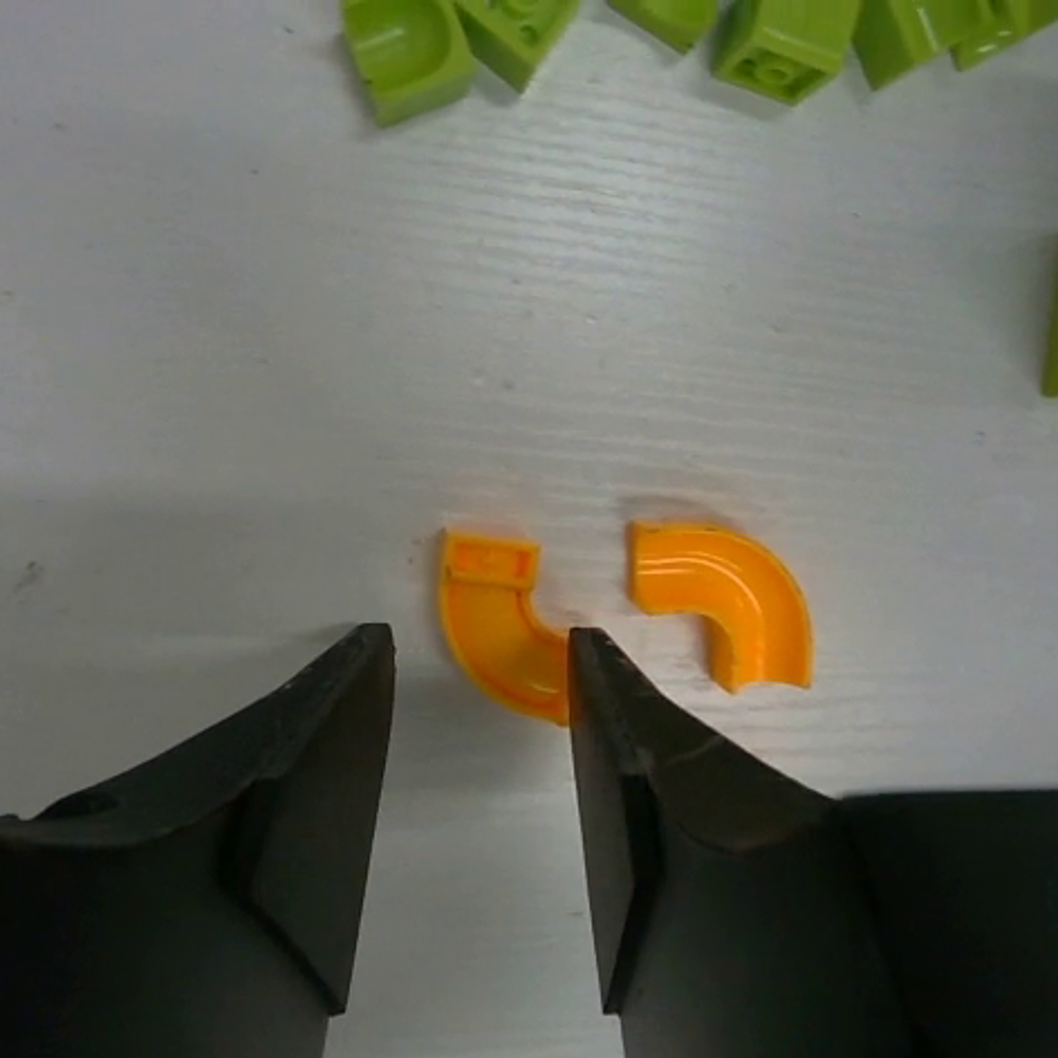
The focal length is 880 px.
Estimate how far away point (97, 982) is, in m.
0.054
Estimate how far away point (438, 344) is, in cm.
14.8
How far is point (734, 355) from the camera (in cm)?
15.7
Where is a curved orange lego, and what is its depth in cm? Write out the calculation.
Pixel: (707, 570)
Opposite edges: (639, 607), (805, 607)
Apparent span = 805 - 639 = 166 px
Physical span: about 3.1 cm
Depth = focal length * physical span / apparent span = 880 * 3.1 / 166 = 16.4 cm
